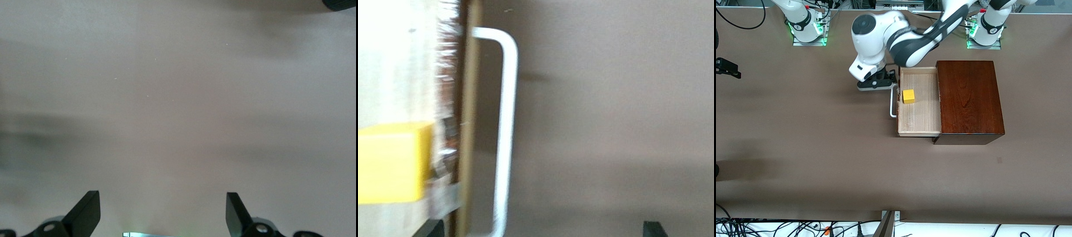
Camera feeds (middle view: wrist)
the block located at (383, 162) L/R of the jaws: left
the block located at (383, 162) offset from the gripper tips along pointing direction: 63 mm
